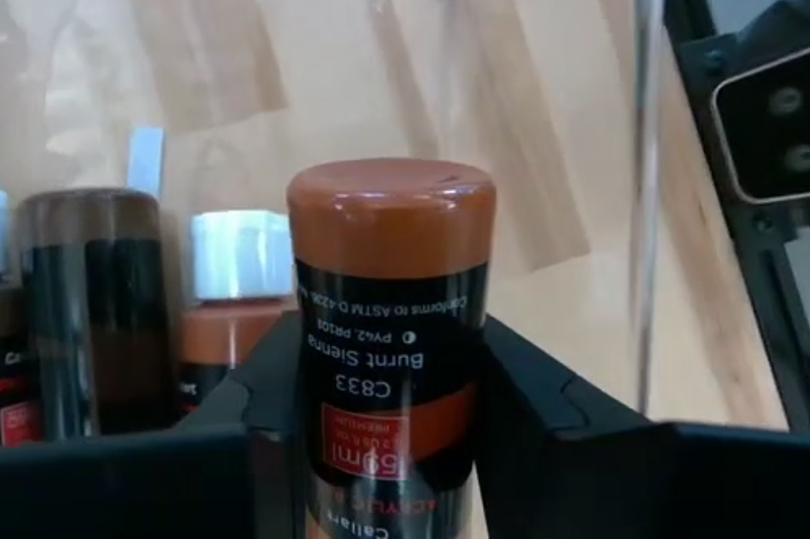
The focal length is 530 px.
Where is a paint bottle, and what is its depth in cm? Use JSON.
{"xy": [389, 214], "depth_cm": 7.3}
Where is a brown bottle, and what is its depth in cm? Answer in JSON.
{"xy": [92, 253], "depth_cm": 12.7}
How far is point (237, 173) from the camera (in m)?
0.165
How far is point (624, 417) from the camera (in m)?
0.065
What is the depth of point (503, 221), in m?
0.177
